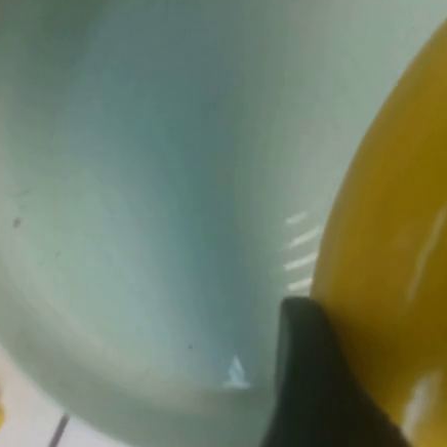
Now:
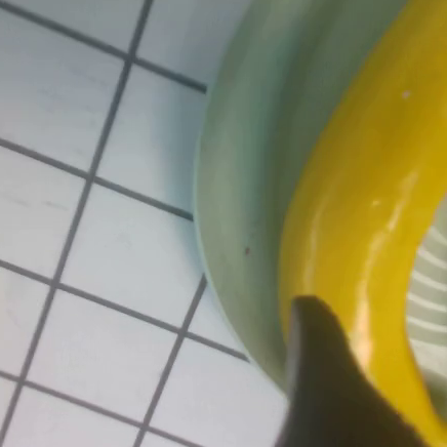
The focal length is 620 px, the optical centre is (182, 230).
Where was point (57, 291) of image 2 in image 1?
out of view
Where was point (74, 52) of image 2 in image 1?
out of view
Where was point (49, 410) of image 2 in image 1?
out of view
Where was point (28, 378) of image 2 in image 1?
out of view
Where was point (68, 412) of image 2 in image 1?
out of view
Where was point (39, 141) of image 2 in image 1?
out of view
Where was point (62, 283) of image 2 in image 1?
out of view
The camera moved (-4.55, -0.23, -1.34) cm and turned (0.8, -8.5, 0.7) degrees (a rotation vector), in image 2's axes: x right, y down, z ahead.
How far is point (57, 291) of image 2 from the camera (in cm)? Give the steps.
In image 1: out of view, so can't triangulate
Estimated depth ≈ 23.1 cm
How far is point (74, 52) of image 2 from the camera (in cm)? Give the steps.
In image 1: out of view, so can't triangulate
Estimated depth ≈ 20.8 cm
